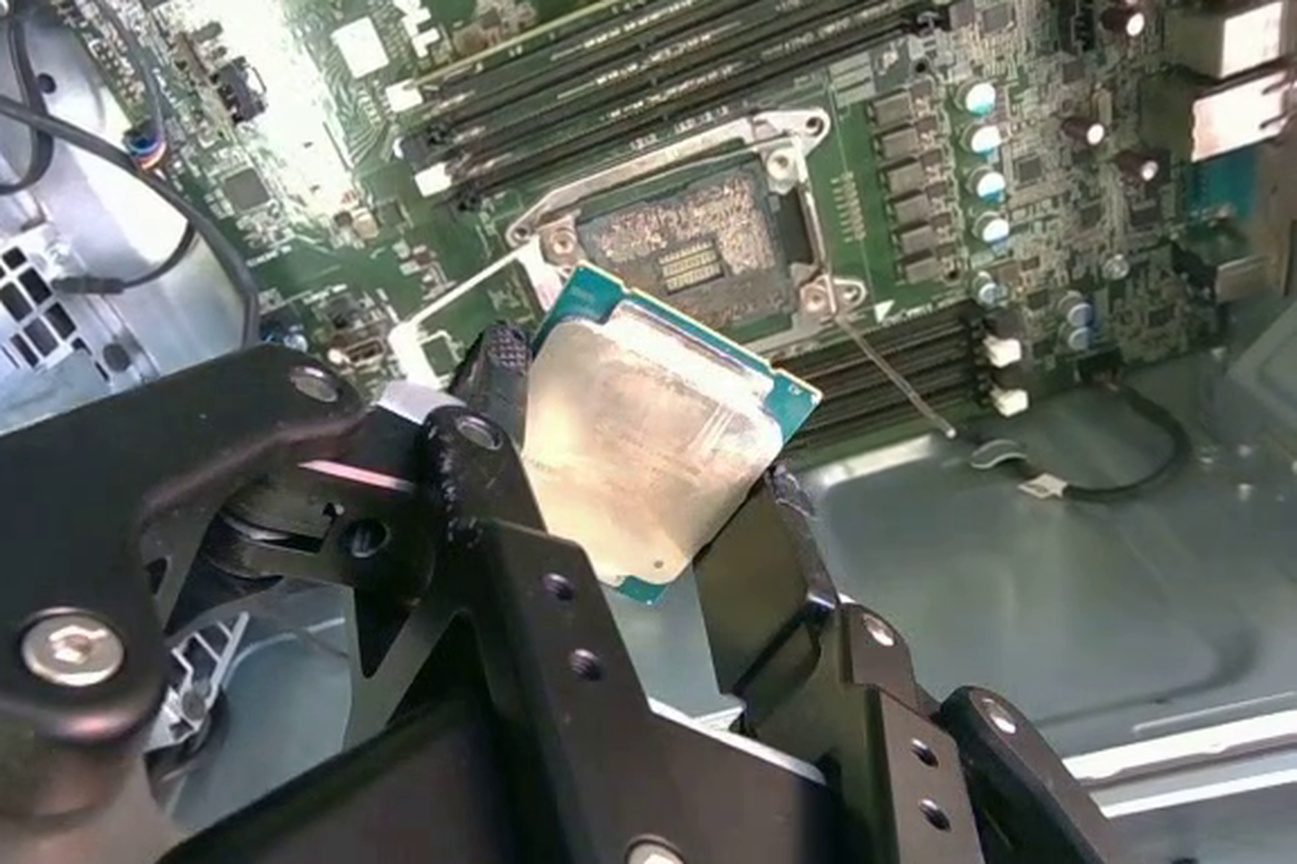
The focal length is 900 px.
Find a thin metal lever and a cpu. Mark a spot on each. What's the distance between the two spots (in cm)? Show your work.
Thin metal lever: at (914, 395), depth ≈ 31.1 cm
Cpu: at (646, 427), depth ≈ 14.1 cm
Difference across the image ≈ 11.1 cm
Depth difference = 31.1 - 14.1 = 17.0 cm
Total distance = √(difference across the image² + depth difference²) = √(11.1² + 17.0²) = 20.3 cm
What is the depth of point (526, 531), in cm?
9.2
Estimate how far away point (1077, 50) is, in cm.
24.5
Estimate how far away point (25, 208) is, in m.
0.296
